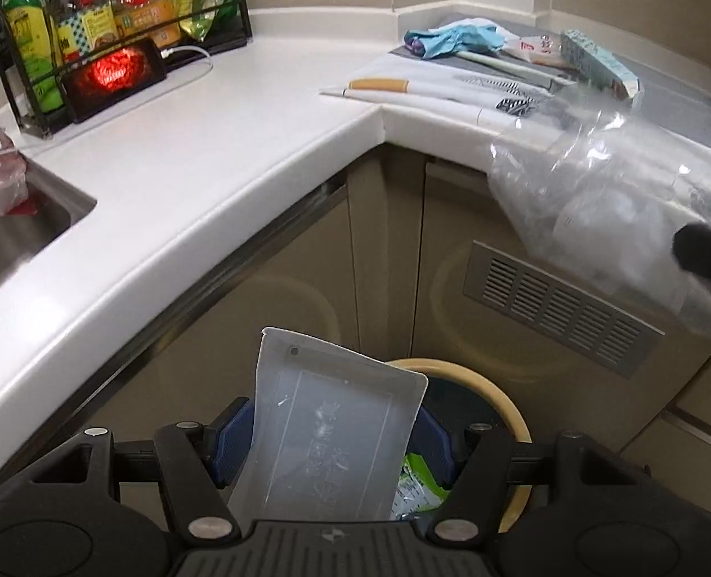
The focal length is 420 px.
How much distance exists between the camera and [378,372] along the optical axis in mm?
135

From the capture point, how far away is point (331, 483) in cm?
13.1

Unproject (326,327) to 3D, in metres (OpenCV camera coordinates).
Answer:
(-0.034, 0.046, 0.488)

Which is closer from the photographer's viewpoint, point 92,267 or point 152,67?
point 92,267

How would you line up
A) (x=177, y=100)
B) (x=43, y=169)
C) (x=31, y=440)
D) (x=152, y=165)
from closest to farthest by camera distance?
1. (x=31, y=440)
2. (x=152, y=165)
3. (x=43, y=169)
4. (x=177, y=100)

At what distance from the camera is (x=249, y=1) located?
2.092 feet

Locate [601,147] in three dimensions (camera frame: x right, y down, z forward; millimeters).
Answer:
(207, -120, 294)

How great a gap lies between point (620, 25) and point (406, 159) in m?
0.65

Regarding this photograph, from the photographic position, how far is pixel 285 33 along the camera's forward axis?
2.102 ft

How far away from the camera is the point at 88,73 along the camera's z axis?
457 millimetres

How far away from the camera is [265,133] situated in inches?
13.88

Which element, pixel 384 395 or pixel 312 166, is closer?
pixel 384 395

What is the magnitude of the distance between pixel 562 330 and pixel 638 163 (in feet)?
0.72

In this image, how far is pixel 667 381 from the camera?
36.8 centimetres

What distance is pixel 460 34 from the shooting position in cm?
47.0

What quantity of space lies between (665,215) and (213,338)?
384 mm

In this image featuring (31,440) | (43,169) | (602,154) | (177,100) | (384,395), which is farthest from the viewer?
(177,100)

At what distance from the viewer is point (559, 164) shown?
30.4 cm

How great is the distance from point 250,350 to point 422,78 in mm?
317

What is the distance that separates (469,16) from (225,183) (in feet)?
2.02

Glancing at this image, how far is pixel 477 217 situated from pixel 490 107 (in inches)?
4.82

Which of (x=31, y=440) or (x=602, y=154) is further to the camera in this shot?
(x=602, y=154)

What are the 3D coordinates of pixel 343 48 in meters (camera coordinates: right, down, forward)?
(-0.016, -0.365, 0.561)
